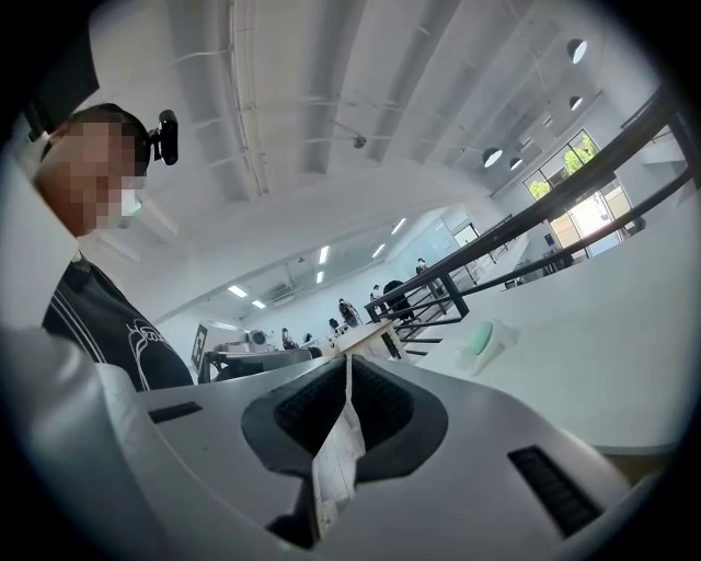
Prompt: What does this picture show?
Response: It is a tilted fisheye view past a grey and black gripper in a large white room, with a person in a dark top on the left and a pale table with a small green and white object on the right.

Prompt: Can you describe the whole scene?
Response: A grey and black gripper fills the bottom of a round, tilted fisheye view, with a white table to the right holding a small object that is pale green and white. On the left is a person in a dark top with a blurred-out face and a black device at the forehead. Behind them is a big white room with ceiling lights, dark railings, several figures in the distance and bright windows at the upper right.

Prompt: How much further from the camera does the spot at (427, 151) appear to be than the spot at (324, 171)? Give it in meters.
Response: roughly 0.6 m

